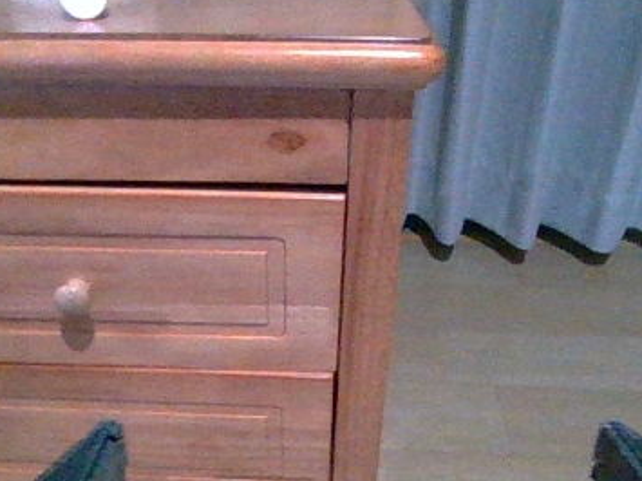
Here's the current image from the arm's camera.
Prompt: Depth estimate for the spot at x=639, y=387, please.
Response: 95.6 cm

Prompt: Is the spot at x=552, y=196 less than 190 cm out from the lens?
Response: yes

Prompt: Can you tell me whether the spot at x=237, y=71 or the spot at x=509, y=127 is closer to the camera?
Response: the spot at x=237, y=71

